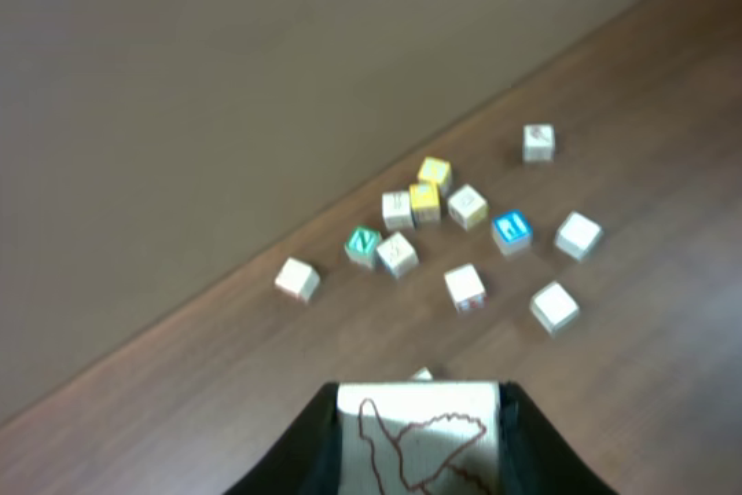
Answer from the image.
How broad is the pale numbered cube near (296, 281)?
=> Approximately 4.0 cm.
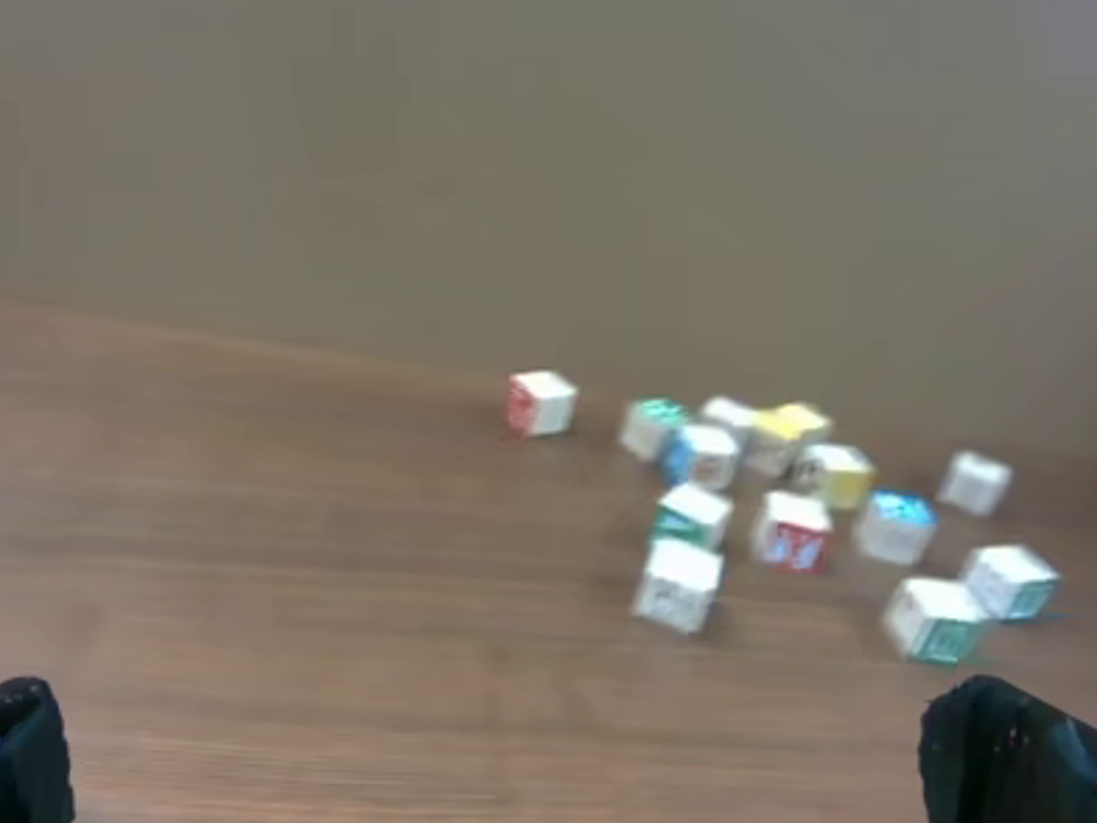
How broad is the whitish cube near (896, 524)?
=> Approximately 3.7 cm.
